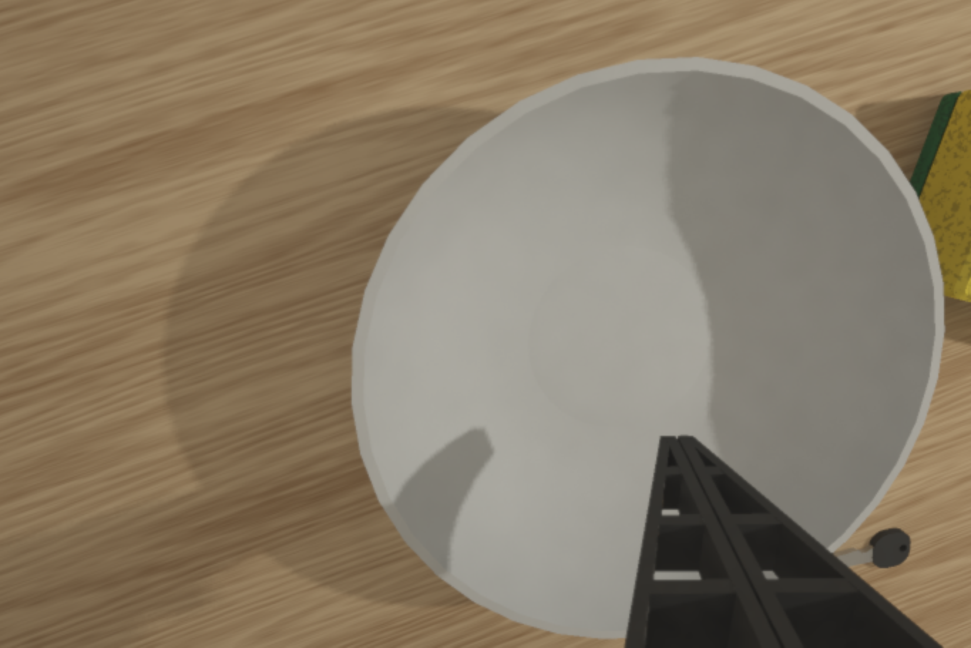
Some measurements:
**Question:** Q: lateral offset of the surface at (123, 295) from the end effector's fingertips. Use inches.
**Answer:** 6.7 inches left

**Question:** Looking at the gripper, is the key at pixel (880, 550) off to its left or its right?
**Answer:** Right

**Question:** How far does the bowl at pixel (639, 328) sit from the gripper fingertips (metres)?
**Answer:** Approx. 0.054 metres

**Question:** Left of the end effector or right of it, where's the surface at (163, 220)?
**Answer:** Left

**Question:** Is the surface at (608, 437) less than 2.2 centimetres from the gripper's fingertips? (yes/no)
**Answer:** No

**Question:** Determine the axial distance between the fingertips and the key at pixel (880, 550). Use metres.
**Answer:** Approx. 0.057 metres

